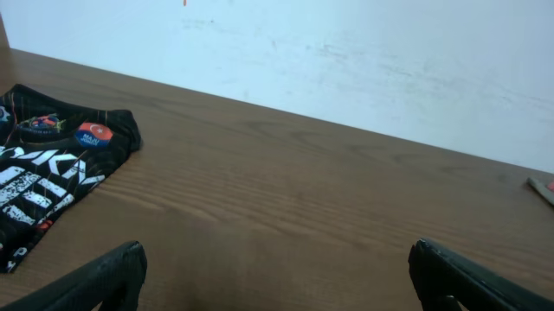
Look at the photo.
Prompt: How far away from the viewer does pixel <139, 28> sit?
a: 54.9 centimetres b: 32.7 centimetres c: 19.5 centimetres
Response: a

Prompt: Which has the lower depth value, pixel <469, 206> or pixel <209, 242>?
a: pixel <469, 206> b: pixel <209, 242>
Response: b

Prompt: Does pixel <138, 94> fall at a range of less than 25 centimetres from the camera?
a: Yes b: No
Response: b

Prompt: Could you estimate how far pixel <352, 97> is from the camera?
a: 60.1 centimetres b: 37.7 centimetres
Response: a

Prompt: Less than 20 centimetres between the lens and pixel <327, 238>?
a: No b: Yes
Response: a

Prompt: Say the depth of pixel <347, 227>.
a: 35.8 centimetres b: 63.9 centimetres
Response: a

